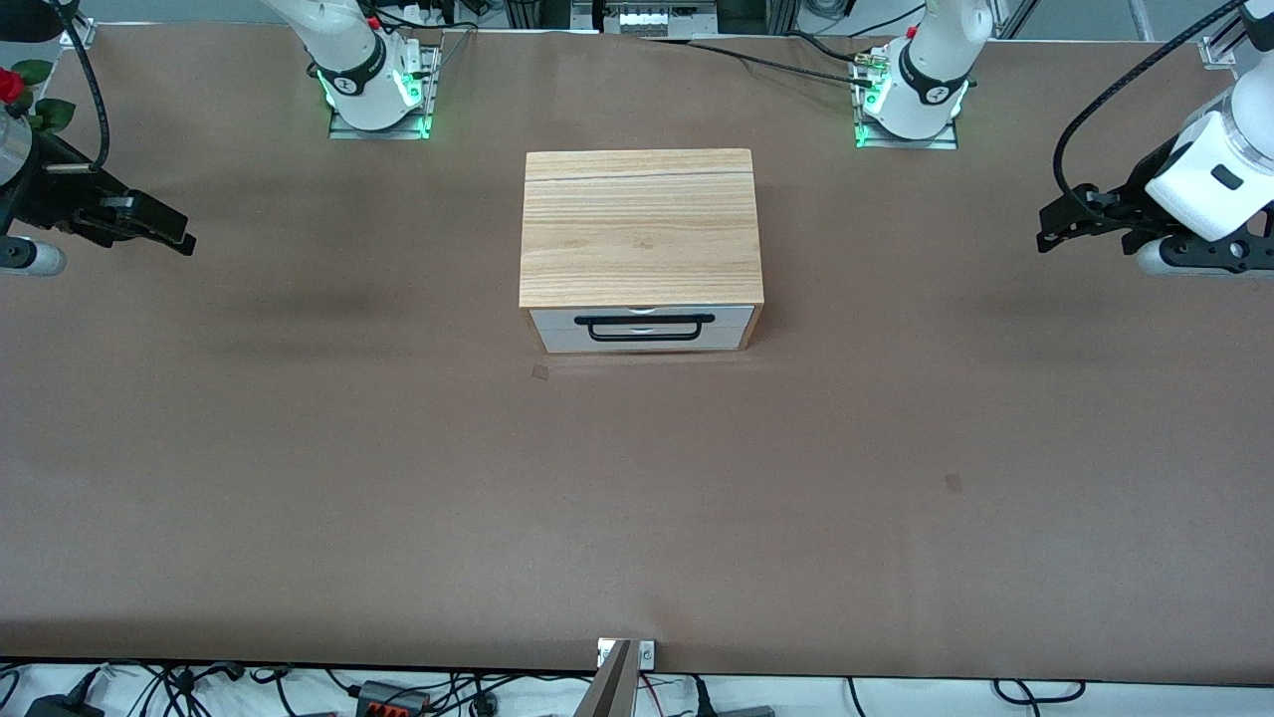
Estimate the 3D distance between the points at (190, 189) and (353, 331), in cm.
45.1
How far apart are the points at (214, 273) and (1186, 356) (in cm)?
172.2
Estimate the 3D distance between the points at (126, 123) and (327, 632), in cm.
106.5
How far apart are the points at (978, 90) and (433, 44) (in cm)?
111.0
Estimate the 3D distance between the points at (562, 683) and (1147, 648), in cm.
87.2
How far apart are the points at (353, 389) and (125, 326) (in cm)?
43.3
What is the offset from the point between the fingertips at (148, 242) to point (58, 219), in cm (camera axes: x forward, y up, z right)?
-12.5, -0.2, 1.3
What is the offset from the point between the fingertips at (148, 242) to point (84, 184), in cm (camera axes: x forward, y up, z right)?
-12.0, 3.0, 3.2
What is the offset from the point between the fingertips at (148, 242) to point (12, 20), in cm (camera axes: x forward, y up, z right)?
-25.8, 10.6, 10.0
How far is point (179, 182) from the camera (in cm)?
123.6
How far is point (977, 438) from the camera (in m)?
1.071
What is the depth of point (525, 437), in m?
1.075
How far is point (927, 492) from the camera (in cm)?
104.3
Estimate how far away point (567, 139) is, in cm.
125.8
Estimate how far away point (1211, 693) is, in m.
0.961
